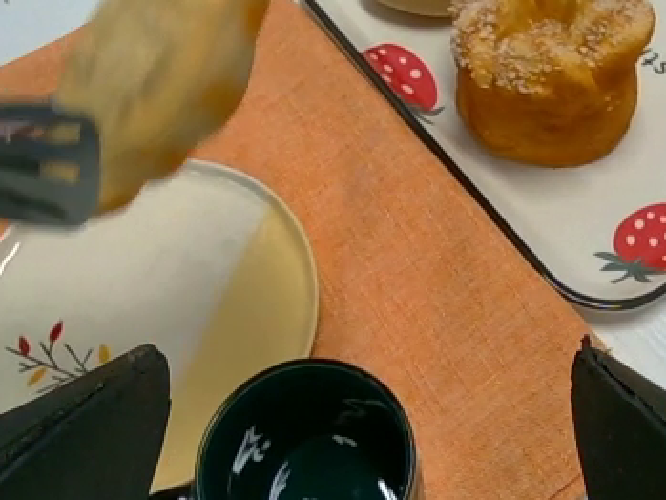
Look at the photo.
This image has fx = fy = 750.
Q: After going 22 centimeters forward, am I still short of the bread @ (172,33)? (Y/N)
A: N
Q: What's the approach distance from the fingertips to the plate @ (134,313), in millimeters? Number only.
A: 167
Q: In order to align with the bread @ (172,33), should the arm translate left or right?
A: left
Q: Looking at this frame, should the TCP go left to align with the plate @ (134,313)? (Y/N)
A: Y
